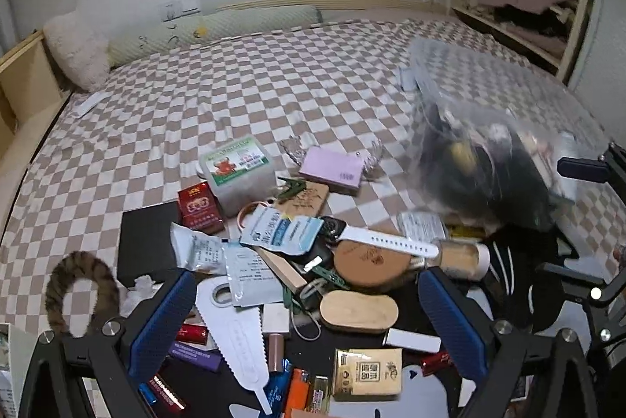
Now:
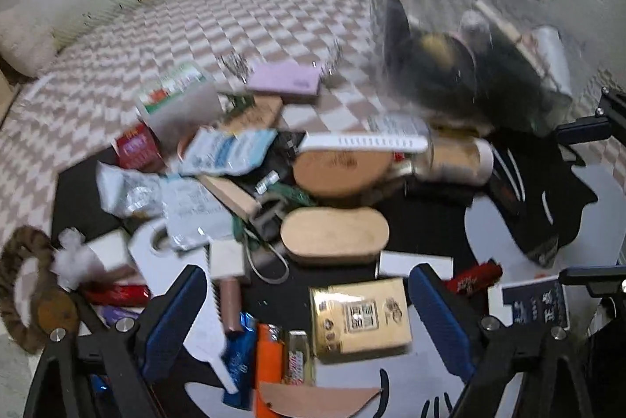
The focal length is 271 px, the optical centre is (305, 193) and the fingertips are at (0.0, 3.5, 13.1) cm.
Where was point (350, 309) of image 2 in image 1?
[362, 366]
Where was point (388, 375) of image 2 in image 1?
[380, 414]
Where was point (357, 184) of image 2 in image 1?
[381, 278]
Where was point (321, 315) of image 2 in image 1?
[341, 367]
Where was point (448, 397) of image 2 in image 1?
out of view
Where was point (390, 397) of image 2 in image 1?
out of view
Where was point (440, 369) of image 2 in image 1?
[418, 414]
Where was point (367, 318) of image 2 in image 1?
[372, 373]
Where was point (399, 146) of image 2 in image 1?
[417, 251]
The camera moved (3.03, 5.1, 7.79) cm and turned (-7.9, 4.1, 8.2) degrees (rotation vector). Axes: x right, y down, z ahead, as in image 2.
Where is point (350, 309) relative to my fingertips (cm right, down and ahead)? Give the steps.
Match in image 1: (362, 366)
Lens distortion: too large to triangulate
Depth by eye: about 18.2 cm
Right of the camera: about 3.3 cm
Down from the camera: about 8.5 cm
Offset = (right, down, depth) - fingertips = (3.3, 8.5, 18.2) - (0.0, 3.5, 13.1) = (3.3, 5.0, 5.1) cm
Is that point where the fingertips would close? no
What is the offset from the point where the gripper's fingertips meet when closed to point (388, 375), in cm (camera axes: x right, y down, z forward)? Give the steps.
Match in image 1: (380, 414)
Lens distortion: too large to triangulate
Depth by eye: about 17.0 cm
Right of the camera: about 6.5 cm
Down from the camera: about 14.3 cm
Offset = (right, down, depth) - fingertips = (6.5, 14.3, 17.0) - (0.0, 3.5, 13.1) = (6.5, 10.8, 3.9) cm
Is that point where the fingertips would close? no
